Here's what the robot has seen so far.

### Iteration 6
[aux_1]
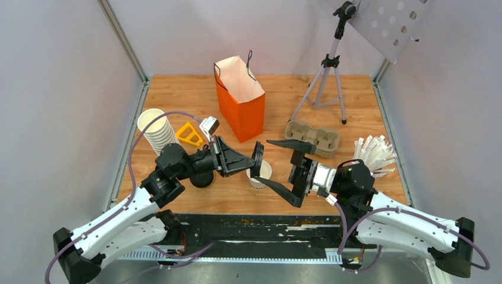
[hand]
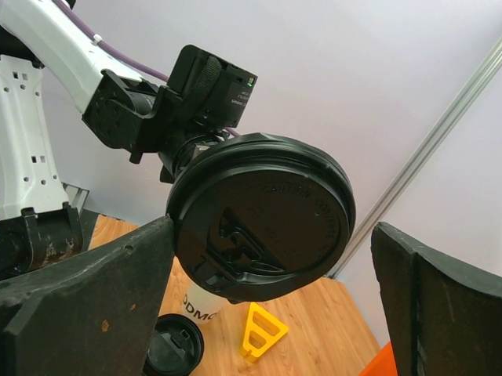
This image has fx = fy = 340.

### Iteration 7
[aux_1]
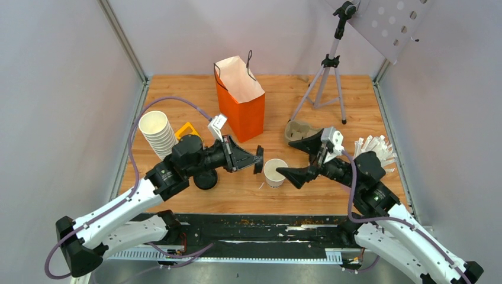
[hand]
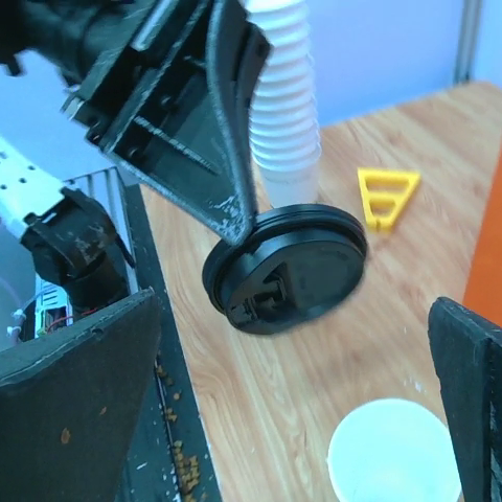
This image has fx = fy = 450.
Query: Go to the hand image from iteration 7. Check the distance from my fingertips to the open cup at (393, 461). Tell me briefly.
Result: About 22.2 cm.
